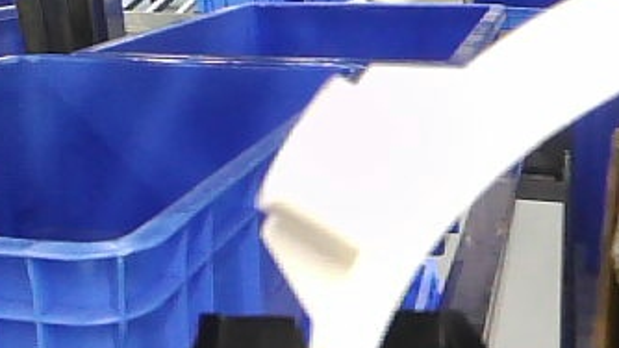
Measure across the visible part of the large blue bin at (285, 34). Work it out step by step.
True span ~ 35.2 cm
Edge pixels: (145, 34), (495, 34)
Span in pixels = 495 - 145 = 350 px
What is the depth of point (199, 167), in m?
0.767
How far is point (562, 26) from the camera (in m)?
0.108
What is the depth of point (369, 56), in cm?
115.7
